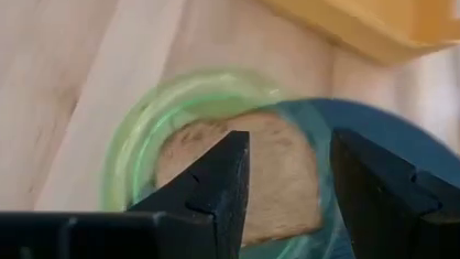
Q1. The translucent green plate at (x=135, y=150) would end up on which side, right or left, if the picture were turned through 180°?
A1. right

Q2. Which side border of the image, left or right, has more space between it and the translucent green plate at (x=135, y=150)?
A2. right

